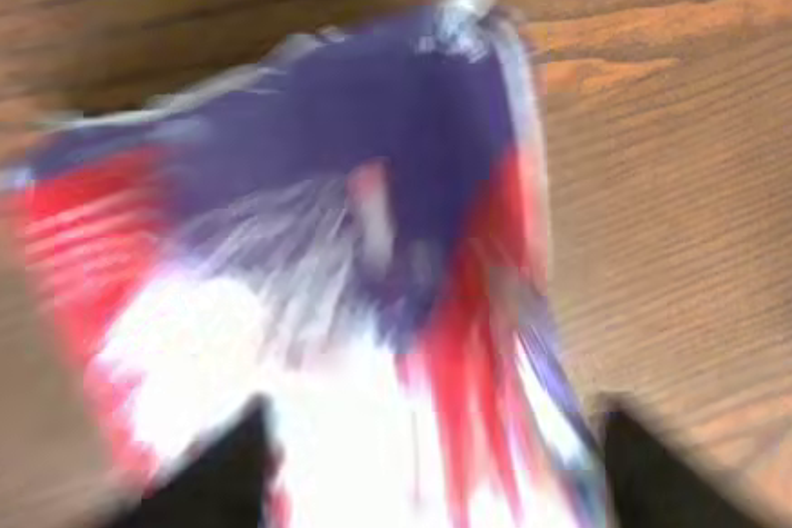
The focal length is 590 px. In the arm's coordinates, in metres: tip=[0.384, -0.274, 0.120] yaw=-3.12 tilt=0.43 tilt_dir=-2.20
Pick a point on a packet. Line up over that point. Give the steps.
Packet: pixel (283, 225)
Where the gripper would land: (347, 280)
Gap right in the image ≈ -0.021 m
Gap up in the image ≈ 0.017 m
Image right, in the arm's axes = (cos(yaw), sin(yaw)) = (cos(-3.12), sin(-3.12)) = (-1.000, -0.022)
Image up, in the arm's axes = (-sin(yaw), cos(yaw)) = (0.022, -1.000)
Move = gap right × image right + gap up × image up = -0.021 × (-1.000, -0.022) + 0.017 × (0.022, -1.000) = (0.021, -0.017) m
Goal = tip + move = (0.384, -0.274) + (0.021, -0.017) = (0.405, -0.291) m
Distance to move = √(0.021² + (-0.017)²) = 0.027 m
Lined up before the move (within 0.02 m)? 0.027 ≥ 0.02, so no
